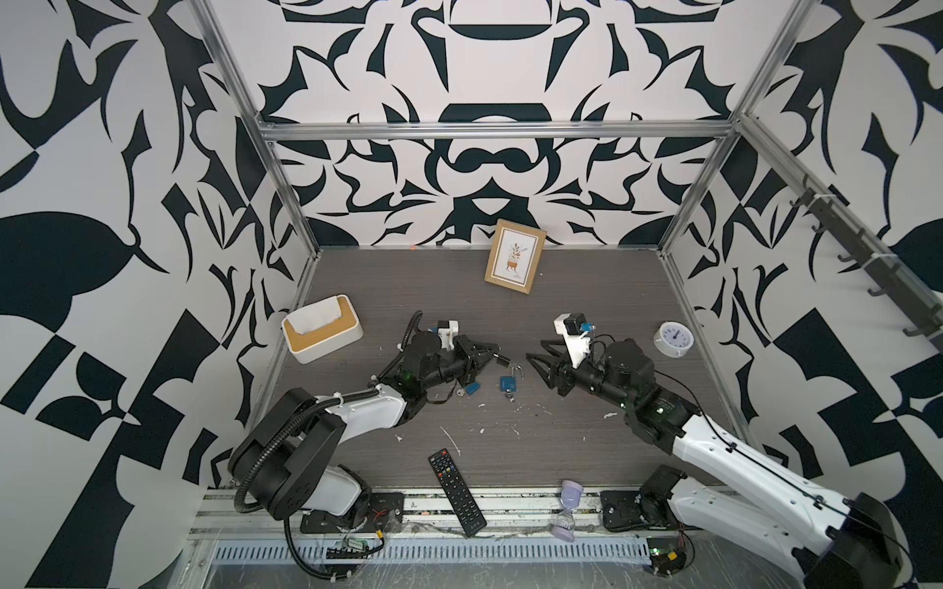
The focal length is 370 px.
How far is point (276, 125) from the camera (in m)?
0.945
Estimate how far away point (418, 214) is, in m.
1.187
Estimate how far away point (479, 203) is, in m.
1.159
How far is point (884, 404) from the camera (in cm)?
61.4
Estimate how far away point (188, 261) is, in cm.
73.6
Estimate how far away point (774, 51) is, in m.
0.810
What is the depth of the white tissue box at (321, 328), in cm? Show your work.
Real span ≈ 14.0 cm
Edges: (310, 305), (332, 352)
Apparent span = sqrt((332 - 310)^2 + (352 - 305)^2) = 52 px
Depth = focal length * real span / apparent span = 370 * 14.0 / 52 = 99.6 cm
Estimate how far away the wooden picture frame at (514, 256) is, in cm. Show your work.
Real span ≈ 19.8 cm
Edges: (506, 289), (522, 224)
Apparent span = sqrt((522 - 506)^2 + (289 - 224)^2) = 67 px
Depth = focal length * real span / apparent span = 370 * 19.8 / 67 = 109.3 cm
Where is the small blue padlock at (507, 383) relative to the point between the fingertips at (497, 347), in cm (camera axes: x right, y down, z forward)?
3.2, 10.6, 10.1
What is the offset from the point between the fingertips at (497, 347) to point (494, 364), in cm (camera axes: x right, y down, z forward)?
0.1, 6.5, 13.7
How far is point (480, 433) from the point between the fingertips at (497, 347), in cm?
21.1
